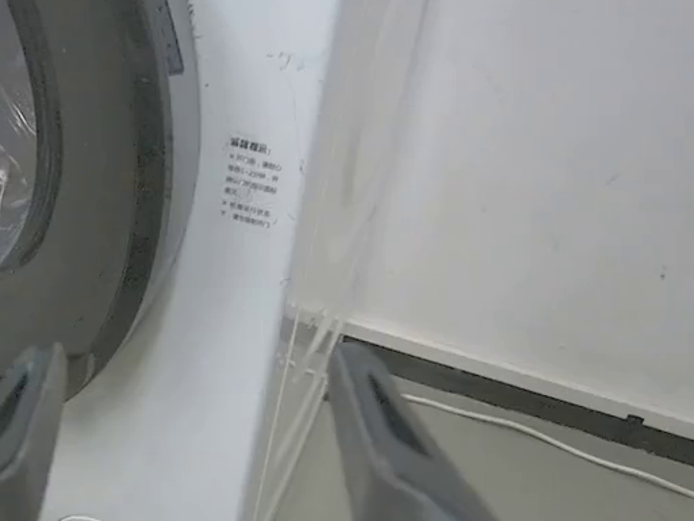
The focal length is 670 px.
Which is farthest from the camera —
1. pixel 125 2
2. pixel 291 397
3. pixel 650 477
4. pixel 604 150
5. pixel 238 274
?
pixel 650 477

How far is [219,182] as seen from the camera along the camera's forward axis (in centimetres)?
36.2

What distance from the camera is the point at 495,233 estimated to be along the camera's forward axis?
0.915 m

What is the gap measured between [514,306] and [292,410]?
1.515 ft

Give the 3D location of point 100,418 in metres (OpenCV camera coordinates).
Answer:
(-0.180, 0.116, 0.459)

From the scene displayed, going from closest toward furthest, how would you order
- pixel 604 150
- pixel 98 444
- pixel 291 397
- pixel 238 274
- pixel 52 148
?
pixel 52 148 < pixel 238 274 < pixel 98 444 < pixel 291 397 < pixel 604 150

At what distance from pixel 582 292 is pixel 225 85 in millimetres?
692

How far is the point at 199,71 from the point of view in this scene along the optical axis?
0.341 metres

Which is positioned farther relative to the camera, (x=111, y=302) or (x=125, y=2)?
(x=111, y=302)

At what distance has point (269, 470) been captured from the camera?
1.728 ft

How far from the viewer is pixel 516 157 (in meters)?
0.871

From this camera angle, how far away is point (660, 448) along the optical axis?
3.218ft

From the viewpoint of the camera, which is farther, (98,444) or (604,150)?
(604,150)

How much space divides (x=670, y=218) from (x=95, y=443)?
70.1 cm

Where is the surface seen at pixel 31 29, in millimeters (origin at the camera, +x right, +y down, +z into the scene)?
(-158, -119, 320)

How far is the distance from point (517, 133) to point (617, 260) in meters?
0.198

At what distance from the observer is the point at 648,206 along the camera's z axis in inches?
34.14

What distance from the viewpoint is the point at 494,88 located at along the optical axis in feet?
2.777

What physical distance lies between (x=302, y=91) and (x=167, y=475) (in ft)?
0.973

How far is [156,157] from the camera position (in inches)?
12.69

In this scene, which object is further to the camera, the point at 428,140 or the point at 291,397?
the point at 428,140

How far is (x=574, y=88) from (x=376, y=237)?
284 millimetres

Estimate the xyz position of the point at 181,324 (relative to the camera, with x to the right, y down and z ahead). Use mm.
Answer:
(-103, 39, 407)
